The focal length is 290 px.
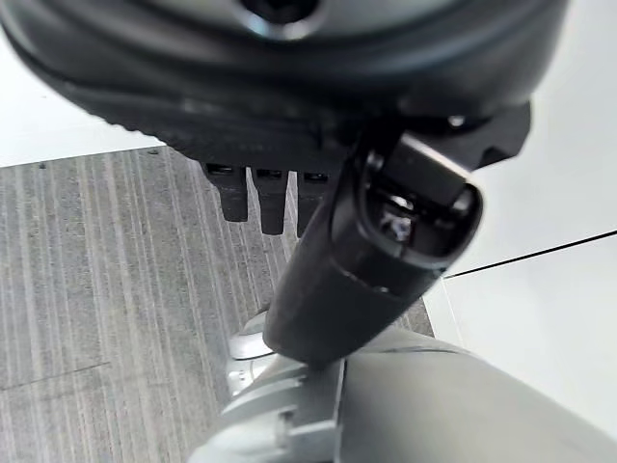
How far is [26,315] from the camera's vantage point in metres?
0.51

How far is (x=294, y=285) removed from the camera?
6.4 centimetres

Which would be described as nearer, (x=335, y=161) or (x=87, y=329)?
(x=335, y=161)

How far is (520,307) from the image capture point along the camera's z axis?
0.45 meters

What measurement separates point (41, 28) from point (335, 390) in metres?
0.09

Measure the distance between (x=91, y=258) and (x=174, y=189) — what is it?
196mm

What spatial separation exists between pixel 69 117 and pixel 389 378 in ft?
2.38

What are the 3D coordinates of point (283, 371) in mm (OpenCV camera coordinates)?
(-11, 37, 84)

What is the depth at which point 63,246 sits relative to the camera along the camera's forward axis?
21.29 inches

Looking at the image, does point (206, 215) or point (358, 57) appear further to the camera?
point (206, 215)

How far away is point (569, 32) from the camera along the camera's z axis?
0.934ft

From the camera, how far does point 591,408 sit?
368 mm

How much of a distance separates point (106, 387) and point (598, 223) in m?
0.75

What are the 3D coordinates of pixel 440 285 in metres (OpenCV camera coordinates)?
(0.269, 0.098, 0.661)

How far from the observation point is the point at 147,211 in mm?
587

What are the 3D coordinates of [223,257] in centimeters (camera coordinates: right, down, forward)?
(-20.2, 2.9, 59.9)

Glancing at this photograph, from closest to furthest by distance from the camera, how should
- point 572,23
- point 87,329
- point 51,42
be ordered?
point 51,42
point 572,23
point 87,329

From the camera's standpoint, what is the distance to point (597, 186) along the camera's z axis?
298 millimetres

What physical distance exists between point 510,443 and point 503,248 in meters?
0.47

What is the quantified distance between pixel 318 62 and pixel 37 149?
0.76m

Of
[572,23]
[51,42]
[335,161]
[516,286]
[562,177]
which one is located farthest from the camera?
[516,286]

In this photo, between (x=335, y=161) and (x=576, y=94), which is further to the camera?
(x=576, y=94)

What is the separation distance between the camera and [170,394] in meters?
0.53
